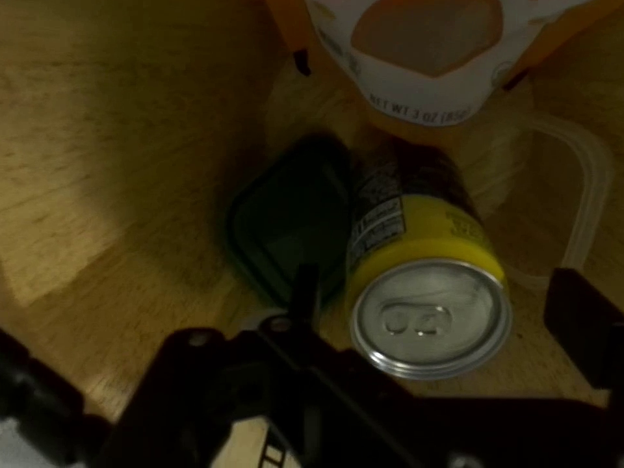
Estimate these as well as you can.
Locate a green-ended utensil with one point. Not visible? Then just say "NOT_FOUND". NOT_FOUND
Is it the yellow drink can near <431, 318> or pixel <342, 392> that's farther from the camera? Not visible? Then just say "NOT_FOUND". The yellow drink can near <431, 318>
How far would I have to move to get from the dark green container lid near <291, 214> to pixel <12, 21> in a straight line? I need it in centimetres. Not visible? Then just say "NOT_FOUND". 14.8 cm
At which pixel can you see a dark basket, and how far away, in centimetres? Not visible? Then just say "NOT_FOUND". NOT_FOUND
